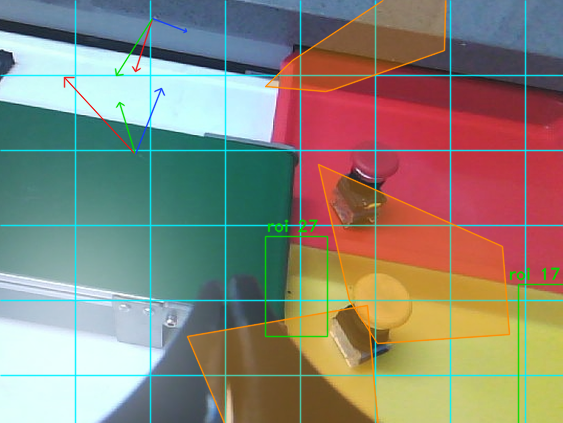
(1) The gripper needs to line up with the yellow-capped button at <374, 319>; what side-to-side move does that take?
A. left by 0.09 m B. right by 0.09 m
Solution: B.
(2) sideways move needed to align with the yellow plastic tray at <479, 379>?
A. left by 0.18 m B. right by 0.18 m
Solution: B.
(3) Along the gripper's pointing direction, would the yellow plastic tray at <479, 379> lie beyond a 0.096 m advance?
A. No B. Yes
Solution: B.
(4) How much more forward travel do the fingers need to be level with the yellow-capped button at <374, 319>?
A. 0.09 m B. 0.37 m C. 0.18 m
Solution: C.
